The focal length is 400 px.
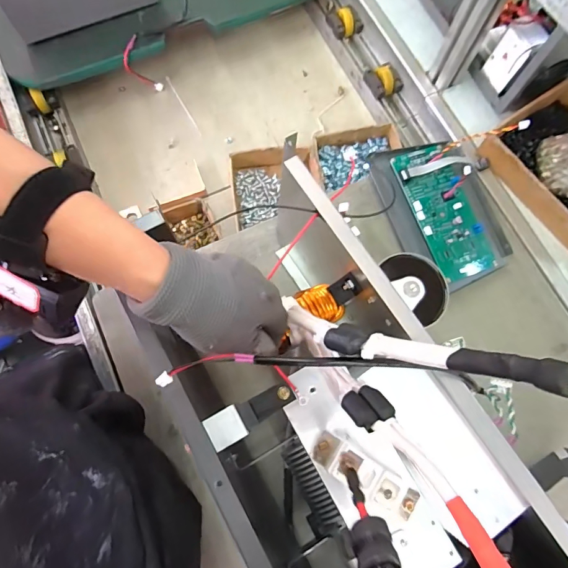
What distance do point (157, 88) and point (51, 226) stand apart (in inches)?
24.81

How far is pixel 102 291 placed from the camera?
1.878 feet

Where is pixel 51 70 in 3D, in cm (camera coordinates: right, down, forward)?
(-38.5, -35.4, 66.1)

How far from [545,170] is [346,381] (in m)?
0.494

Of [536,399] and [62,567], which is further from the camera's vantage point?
[536,399]

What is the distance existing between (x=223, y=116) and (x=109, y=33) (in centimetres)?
23.2

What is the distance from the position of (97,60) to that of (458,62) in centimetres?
59.0

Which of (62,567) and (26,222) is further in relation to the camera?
(26,222)

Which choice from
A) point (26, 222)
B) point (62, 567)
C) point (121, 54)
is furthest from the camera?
point (121, 54)

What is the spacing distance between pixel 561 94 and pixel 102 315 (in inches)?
30.73

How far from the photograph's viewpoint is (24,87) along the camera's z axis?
0.668 metres

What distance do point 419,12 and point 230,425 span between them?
0.780m

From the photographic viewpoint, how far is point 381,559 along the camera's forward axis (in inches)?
6.45

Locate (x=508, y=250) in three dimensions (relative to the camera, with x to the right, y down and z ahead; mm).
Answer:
(330, -50, 587)

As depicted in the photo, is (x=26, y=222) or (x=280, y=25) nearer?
(x=26, y=222)

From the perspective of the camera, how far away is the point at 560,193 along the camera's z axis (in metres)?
0.584

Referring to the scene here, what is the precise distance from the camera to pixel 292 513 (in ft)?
1.577

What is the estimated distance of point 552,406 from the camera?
530 millimetres

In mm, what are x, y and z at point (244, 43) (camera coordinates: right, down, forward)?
(-80, -488, 810)

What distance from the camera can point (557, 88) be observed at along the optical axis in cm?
60.5

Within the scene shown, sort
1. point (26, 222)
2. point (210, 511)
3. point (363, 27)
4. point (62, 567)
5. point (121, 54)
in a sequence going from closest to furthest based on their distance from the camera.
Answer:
point (62, 567) → point (26, 222) → point (210, 511) → point (121, 54) → point (363, 27)

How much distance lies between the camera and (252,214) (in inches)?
26.65

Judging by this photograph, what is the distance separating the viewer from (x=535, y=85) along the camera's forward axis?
58.1cm
